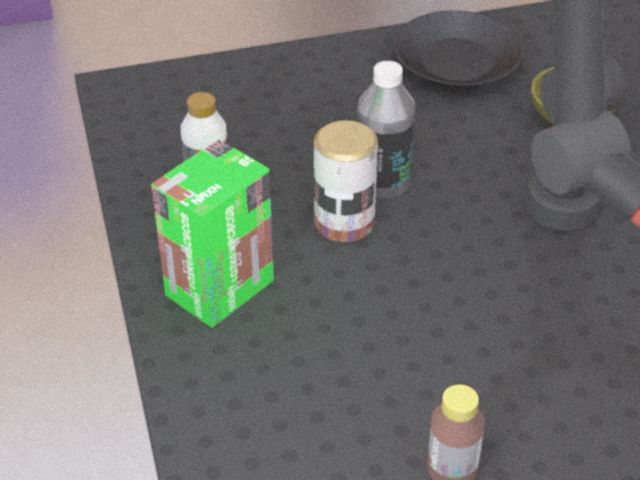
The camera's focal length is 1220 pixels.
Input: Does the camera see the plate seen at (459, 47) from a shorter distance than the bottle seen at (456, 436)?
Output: Nope
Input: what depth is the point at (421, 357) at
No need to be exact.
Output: 1.2m
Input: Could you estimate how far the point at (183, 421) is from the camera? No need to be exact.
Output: 1.2m
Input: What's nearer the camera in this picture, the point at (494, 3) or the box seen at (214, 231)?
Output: The box seen at (214, 231)
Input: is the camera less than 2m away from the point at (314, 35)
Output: Nope
